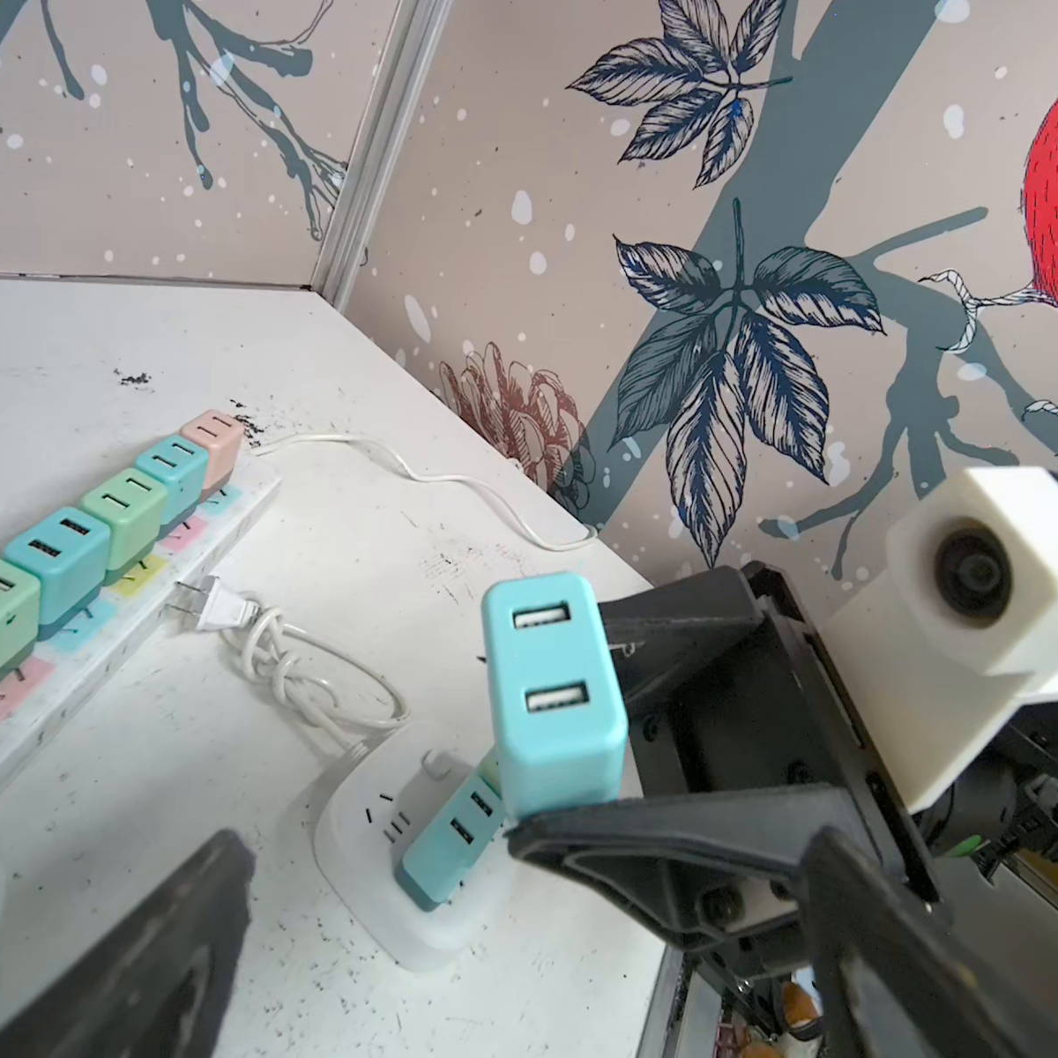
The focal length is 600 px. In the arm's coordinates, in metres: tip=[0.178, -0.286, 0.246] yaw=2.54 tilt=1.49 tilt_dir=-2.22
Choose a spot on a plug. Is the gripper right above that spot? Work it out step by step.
Plug: pixel (558, 711)
Going straight down, the gripper lands: below the image
Offset right in the image ≈ 0.007 m
Offset up in the image ≈ 0.028 m
Image right, in the arm's axes = (cos(yaw), sin(yaw)) = (cos(2.54), sin(2.54)) = (-0.824, 0.566)
Image up, in the arm's axes = (-sin(yaw), cos(yaw)) = (-0.566, -0.824)
Move = offset right × image right + offset up × image up = 0.007 × (-0.824, 0.566) + 0.028 × (-0.566, -0.824) = (-0.022, -0.019) m
Target = tip + move = (0.178, -0.286) + (-0.022, -0.019) = (0.156, -0.305) m
Length of the move = √((-0.022)² + (-0.019)²) = 0.029 m
Lined up (within 0.02 m)? 0.029 ≥ 0.02, so no
